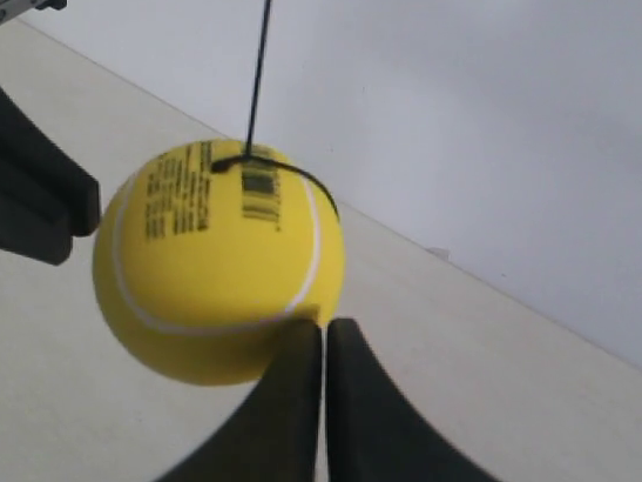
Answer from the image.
Question: i need the depth for the spot at column 269, row 273
Answer in cm.
Answer: 11.3 cm

Question: Find out if the spot at column 419, row 218 is farther than 30 cm from the camera
Answer: yes

Question: Would you say the spot at column 114, row 360 sits under 18 cm away from the camera?
Answer: no

Question: How far does the camera sit from the spot at column 98, row 345? Answer in cm.
Answer: 37.6 cm

Question: I want to know how far the spot at column 540, row 92 is from the camera. Answer in cm.
Answer: 40.6 cm

Question: Tell me the distance between the spot at column 98, row 345 and the spot at column 419, row 218. Answer in cm.
Answer: 28.3 cm

Question: What is the true 3D distance from the spot at column 9, row 335 to the spot at column 269, row 273? Answer in cm.
Answer: 32.1 cm

Question: If I'm looking through this camera, how far away is the spot at column 9, row 335? Answer in cm.
Answer: 37.2 cm

